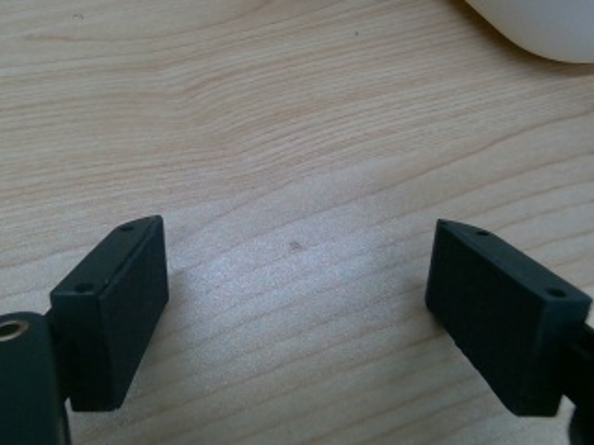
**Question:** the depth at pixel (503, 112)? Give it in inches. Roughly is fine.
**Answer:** about 6 in

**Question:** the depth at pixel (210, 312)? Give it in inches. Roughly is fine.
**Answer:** about 4 in

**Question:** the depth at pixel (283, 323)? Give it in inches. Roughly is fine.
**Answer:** about 4 in

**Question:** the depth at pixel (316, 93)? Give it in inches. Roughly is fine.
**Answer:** about 6 in

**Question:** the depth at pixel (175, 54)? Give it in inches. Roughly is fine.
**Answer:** about 6 in

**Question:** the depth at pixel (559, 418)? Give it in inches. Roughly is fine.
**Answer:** about 3 in

